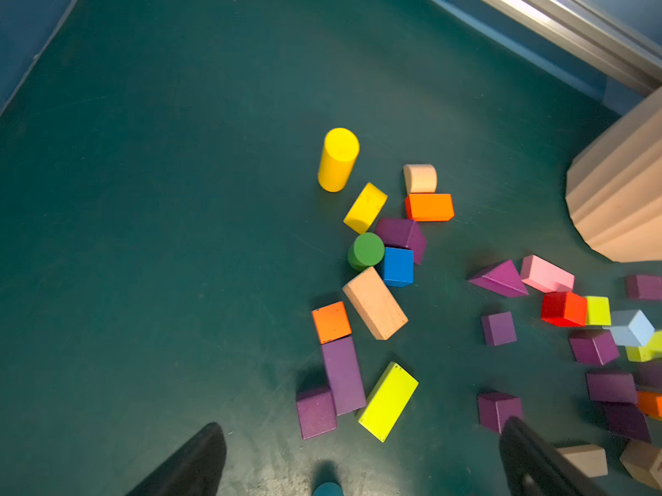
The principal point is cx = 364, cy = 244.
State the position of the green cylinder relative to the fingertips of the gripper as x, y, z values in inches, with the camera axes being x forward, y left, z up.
[6.3, -0.2, 2.6]
